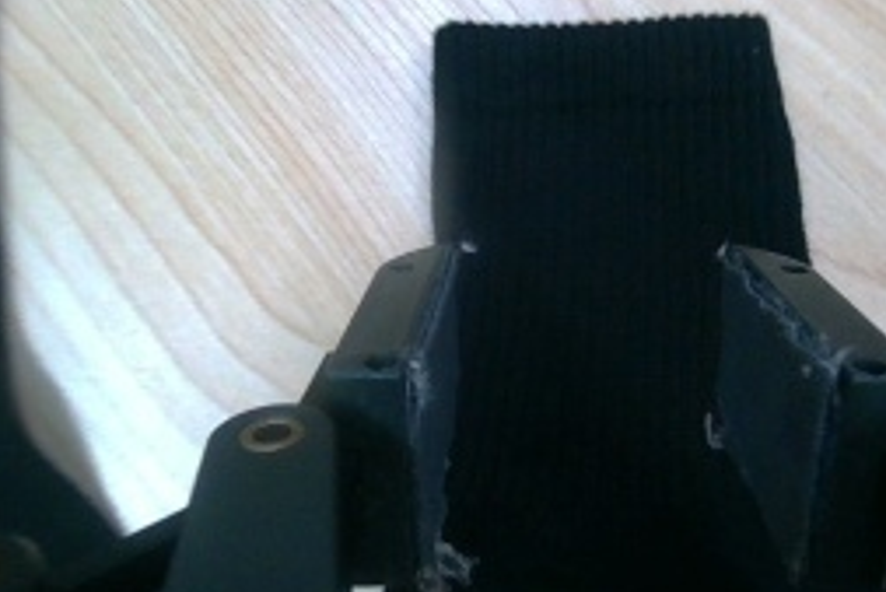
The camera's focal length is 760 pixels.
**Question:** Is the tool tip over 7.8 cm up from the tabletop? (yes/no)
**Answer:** No

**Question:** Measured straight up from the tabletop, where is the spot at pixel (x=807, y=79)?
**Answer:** 0.0 cm

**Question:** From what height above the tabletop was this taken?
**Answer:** 14.2 cm

